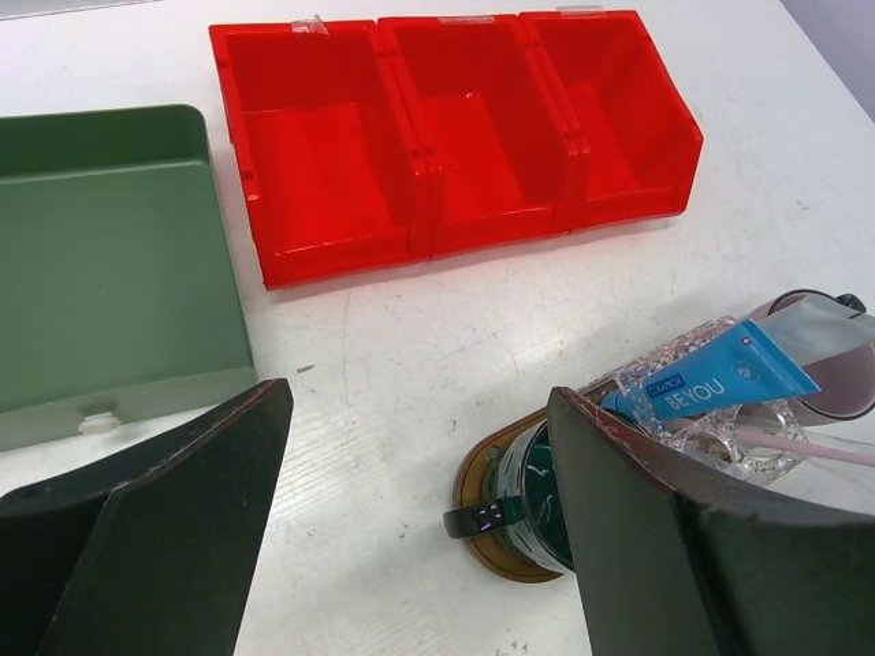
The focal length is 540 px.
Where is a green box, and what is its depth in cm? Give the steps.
Location: (123, 324)
Endpoints: (67, 115), (130, 421)
Apparent size = sqrt((130 - 67)^2 + (421 - 115)^2) = 312 px
Physical size ≈ 20.5 cm
Distance from the camera = focal length * physical size / apparent size = 540 * 20.5 / 312 = 35.5 cm
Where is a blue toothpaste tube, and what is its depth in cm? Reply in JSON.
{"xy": [740, 369], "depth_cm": 26.9}
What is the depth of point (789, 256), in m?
0.52
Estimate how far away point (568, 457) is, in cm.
12.3
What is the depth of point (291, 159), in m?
0.43
